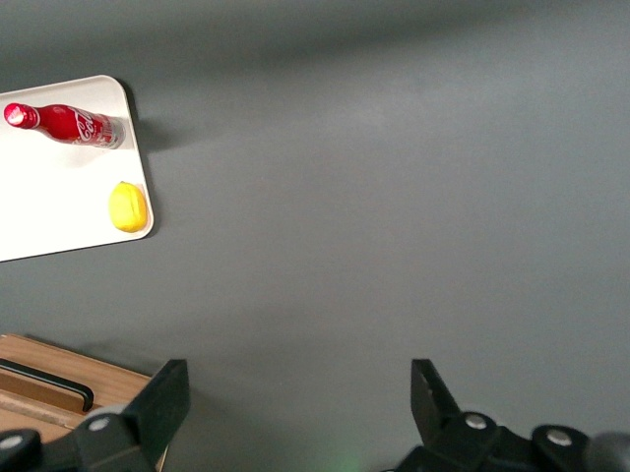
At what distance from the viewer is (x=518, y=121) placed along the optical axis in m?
0.602

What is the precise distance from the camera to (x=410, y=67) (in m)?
0.594

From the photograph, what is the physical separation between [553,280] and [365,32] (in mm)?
513

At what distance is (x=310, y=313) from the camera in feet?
2.158

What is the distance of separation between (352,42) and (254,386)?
23.88 inches

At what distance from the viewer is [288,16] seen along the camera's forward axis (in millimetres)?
587

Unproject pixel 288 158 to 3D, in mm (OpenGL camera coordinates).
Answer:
(-50, 127, -620)

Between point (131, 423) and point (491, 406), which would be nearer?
point (131, 423)

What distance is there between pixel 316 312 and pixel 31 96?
589mm

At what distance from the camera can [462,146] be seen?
1.999ft

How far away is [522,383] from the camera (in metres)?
0.668

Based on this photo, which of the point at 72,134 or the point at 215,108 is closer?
the point at 72,134

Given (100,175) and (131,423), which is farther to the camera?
(100,175)

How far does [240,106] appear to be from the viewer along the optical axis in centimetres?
60.9

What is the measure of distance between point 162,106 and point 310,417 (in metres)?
0.596

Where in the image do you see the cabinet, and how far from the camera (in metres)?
(48,398), 0.567 metres

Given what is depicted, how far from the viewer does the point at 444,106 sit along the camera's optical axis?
1.973 ft

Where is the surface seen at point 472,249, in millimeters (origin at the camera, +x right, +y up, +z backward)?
(257, -21, -634)
